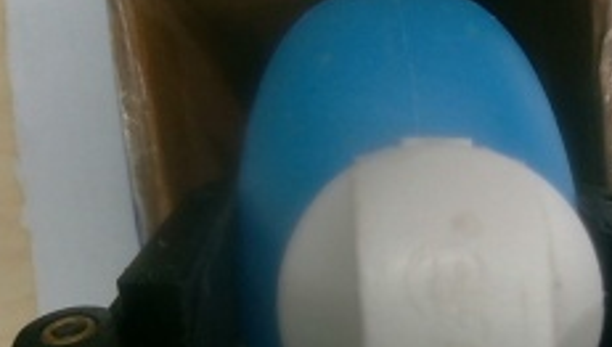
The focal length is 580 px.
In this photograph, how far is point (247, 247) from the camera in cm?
9.1

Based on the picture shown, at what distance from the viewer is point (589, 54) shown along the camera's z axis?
0.364 feet

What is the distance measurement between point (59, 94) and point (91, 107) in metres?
0.02

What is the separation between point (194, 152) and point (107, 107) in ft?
0.56

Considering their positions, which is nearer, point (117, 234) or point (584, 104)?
point (584, 104)

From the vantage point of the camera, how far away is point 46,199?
0.31 m

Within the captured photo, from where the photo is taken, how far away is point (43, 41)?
0.31 metres

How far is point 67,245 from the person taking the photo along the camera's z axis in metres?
0.30

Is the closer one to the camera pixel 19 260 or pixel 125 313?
pixel 125 313

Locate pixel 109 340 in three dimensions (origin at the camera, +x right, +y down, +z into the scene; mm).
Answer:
(-23, 20, 69)

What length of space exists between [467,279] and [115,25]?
0.314 feet

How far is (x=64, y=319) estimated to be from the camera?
74 mm

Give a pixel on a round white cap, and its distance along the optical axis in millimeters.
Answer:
[406,268], 57 millimeters

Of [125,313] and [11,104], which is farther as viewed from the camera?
[11,104]

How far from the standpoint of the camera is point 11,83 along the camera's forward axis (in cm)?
31.2

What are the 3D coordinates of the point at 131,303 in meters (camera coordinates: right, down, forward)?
(-0.022, 0.016, 0.072)

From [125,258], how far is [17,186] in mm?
74

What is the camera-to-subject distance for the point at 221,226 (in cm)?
8.8
